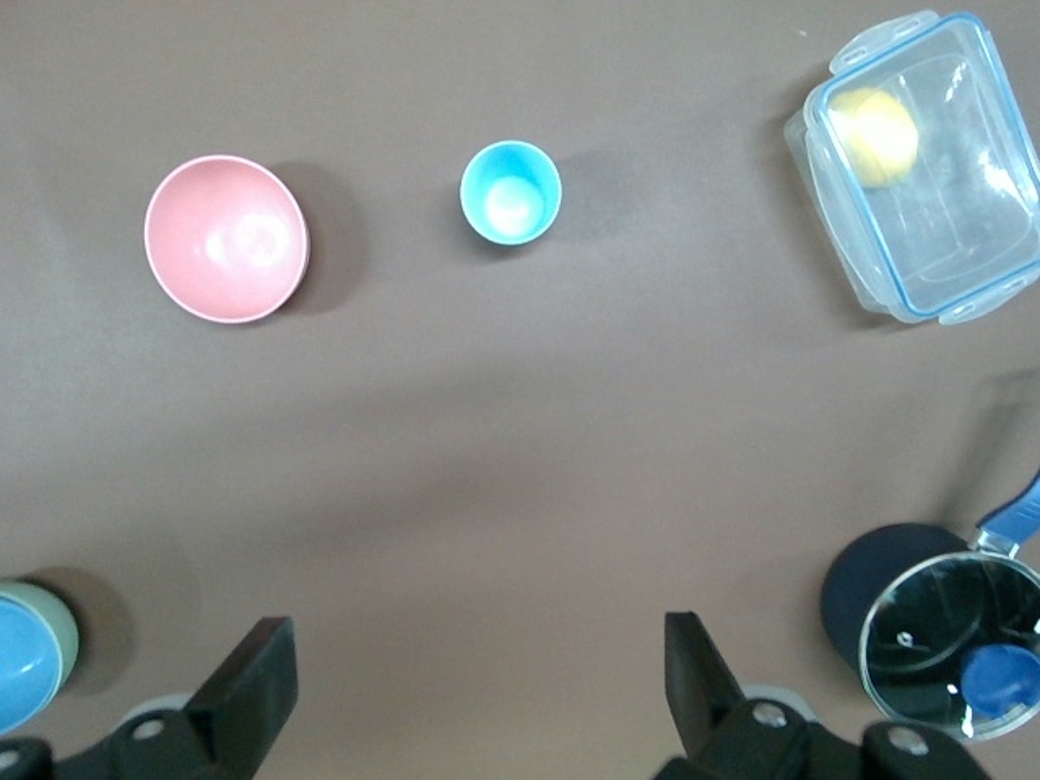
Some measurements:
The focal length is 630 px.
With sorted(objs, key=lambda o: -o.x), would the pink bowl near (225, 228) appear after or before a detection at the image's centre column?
after
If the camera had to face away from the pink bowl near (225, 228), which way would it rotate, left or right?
right
